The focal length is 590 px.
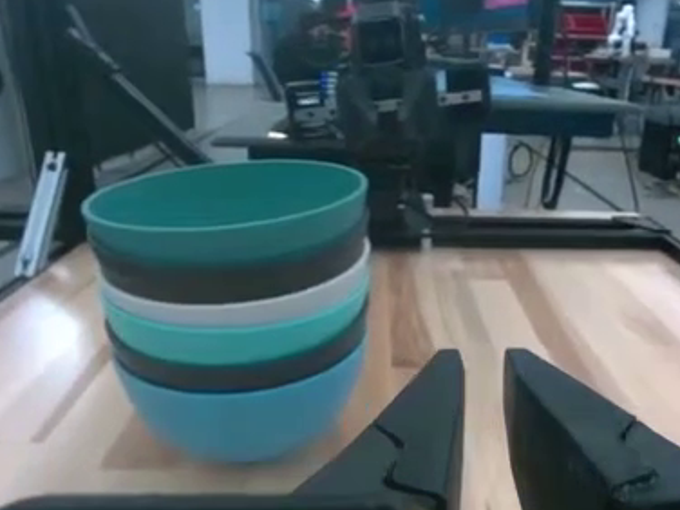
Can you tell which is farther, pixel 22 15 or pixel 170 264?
pixel 22 15

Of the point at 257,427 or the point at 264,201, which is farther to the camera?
the point at 264,201

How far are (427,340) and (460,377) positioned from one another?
423 millimetres

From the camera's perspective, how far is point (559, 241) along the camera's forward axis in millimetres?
733

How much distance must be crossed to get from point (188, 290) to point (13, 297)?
1.310ft

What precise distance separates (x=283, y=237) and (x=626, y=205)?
4429 mm

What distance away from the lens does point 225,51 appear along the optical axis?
15.931 ft

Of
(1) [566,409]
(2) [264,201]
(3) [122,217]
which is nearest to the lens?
(1) [566,409]

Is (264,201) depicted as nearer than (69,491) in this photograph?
No

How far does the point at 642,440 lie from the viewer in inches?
2.54

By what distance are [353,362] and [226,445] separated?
0.080 m

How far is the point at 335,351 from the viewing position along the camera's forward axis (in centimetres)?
31.9

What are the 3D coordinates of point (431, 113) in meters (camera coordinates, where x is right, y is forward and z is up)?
(0.082, 0.516, 0.125)

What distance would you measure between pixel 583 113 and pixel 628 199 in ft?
12.031

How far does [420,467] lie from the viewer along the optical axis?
0.061 meters

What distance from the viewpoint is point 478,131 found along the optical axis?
1.806ft

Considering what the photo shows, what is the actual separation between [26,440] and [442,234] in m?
0.497

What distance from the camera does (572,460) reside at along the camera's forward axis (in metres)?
0.067

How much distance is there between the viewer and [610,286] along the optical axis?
60.9 cm

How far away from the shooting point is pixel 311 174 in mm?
390

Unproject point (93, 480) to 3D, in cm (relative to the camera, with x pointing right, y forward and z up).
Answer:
(-14.1, 35.7, -13.0)

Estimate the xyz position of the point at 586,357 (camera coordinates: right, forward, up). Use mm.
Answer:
(209, 470, -87)

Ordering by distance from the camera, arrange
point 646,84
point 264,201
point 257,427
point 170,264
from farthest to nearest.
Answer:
point 646,84 → point 264,201 → point 257,427 → point 170,264
